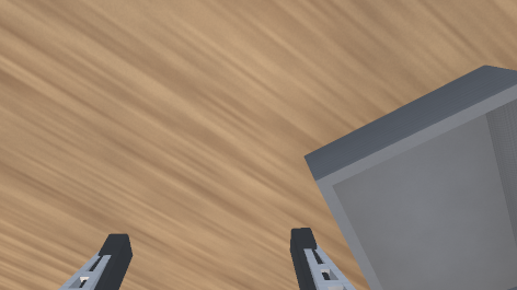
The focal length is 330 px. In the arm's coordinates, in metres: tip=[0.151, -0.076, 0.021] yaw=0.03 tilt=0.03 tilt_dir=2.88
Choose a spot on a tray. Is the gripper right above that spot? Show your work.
Tray: pixel (435, 213)
Spot straight below the gripper: (220, 174)
Offset right in the picture ≈ 0.117 m
Offset up in the picture ≈ -0.026 m
Picture right, in the arm's axes = (cos(yaw), sin(yaw)) = (cos(0.03), sin(0.03)) = (1.000, 0.030)
Picture up, in the arm's axes = (-sin(yaw), cos(yaw)) = (-0.030, 1.000)
Move = offset right × picture right + offset up × picture up = 0.117 × (1.000, 0.030) + (-0.026) × (-0.030, 1.000) = (0.118, -0.022) m
Goal = tip + move = (0.151, -0.076) + (0.118, -0.022) = (0.269, -0.098) m
Length of the move = √(0.118² + (-0.022)²) = 0.120 m
Lined up (within 0.02 m)? 0.120 ≥ 0.02, so no
